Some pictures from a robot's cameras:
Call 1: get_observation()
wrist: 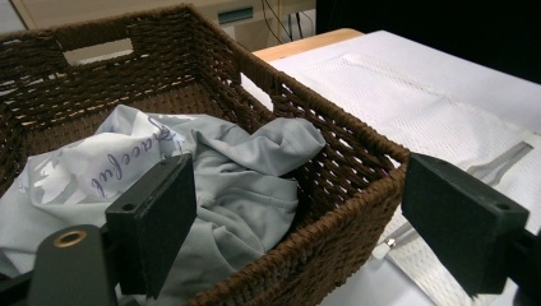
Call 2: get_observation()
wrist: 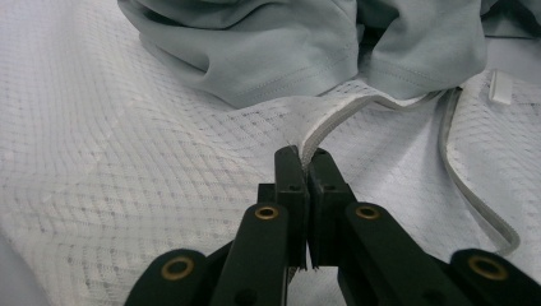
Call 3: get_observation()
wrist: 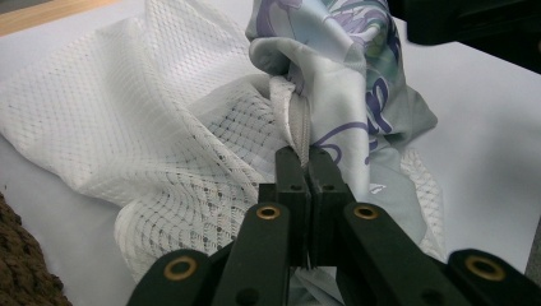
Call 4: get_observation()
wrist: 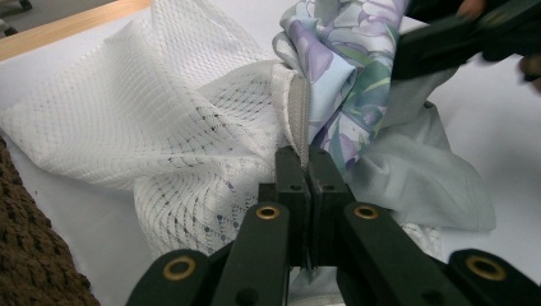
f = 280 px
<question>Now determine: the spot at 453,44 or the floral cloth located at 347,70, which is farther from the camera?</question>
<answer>The spot at 453,44.</answer>
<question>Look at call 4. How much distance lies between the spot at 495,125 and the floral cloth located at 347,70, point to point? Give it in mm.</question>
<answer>226 millimetres.</answer>
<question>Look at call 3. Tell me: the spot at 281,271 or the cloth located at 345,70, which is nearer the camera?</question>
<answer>The spot at 281,271.</answer>
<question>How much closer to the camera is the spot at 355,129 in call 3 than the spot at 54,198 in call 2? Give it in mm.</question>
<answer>48 millimetres.</answer>
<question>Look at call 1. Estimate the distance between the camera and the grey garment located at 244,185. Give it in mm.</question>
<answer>234 millimetres.</answer>
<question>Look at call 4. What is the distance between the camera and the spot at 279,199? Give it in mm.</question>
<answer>78 millimetres.</answer>
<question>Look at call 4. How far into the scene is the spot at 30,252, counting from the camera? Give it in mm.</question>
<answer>145 millimetres.</answer>
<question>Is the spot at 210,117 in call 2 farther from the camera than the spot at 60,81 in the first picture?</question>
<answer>No.</answer>
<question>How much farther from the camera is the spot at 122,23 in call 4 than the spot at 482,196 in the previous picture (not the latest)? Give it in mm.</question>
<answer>147 millimetres.</answer>
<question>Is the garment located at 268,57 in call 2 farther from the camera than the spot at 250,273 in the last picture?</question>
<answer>Yes.</answer>
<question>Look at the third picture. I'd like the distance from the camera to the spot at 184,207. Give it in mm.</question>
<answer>133 millimetres.</answer>
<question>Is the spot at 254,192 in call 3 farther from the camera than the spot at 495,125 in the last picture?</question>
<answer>No.</answer>
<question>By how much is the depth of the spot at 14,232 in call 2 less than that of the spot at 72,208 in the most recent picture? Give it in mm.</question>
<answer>63 millimetres.</answer>
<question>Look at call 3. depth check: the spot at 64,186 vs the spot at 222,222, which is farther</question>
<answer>The spot at 64,186.</answer>
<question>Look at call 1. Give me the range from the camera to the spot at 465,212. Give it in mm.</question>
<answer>70 millimetres.</answer>
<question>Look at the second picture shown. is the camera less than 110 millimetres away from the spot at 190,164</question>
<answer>No.</answer>
